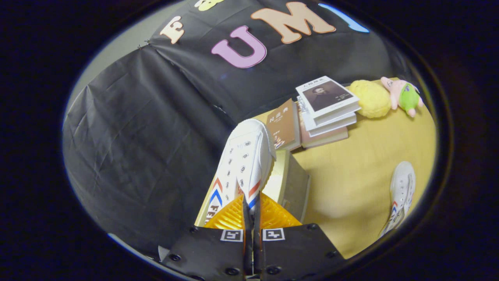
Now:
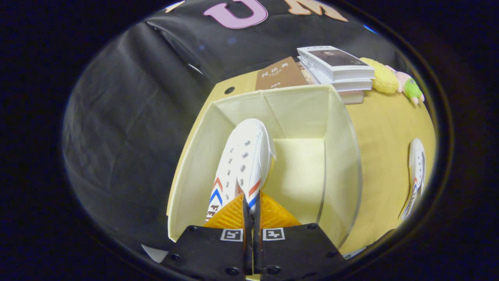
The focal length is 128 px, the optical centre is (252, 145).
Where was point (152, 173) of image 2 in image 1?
[187, 196]
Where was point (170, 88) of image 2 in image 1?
[200, 127]
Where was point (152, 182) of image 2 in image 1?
[186, 203]
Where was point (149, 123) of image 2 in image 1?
[185, 157]
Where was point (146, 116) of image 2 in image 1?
[182, 151]
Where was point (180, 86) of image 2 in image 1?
[209, 126]
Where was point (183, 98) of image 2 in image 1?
[213, 137]
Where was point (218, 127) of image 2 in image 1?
hidden
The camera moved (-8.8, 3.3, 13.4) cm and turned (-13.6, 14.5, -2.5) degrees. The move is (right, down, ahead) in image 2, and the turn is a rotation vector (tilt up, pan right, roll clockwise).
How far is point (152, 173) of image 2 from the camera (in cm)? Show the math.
In image 1: (187, 196)
Lens distortion: too large to triangulate
Depth by eye ≈ 52.8 cm
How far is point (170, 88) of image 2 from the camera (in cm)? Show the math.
In image 1: (200, 127)
Lens distortion: too large to triangulate
Depth by eye ≈ 57.9 cm
